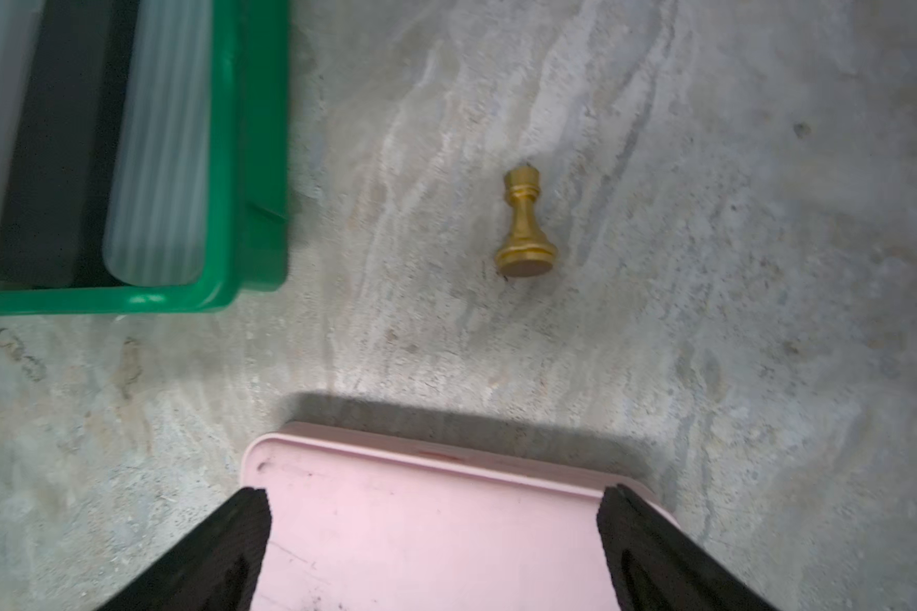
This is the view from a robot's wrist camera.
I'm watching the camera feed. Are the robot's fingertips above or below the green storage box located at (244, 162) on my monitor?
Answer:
Below
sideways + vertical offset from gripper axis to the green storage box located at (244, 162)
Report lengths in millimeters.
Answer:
Left: 82 mm, up: 73 mm
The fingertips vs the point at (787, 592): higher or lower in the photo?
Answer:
Higher
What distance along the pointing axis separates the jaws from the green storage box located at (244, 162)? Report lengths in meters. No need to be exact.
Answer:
0.10 m
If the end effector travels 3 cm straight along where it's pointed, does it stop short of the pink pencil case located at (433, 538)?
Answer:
Yes
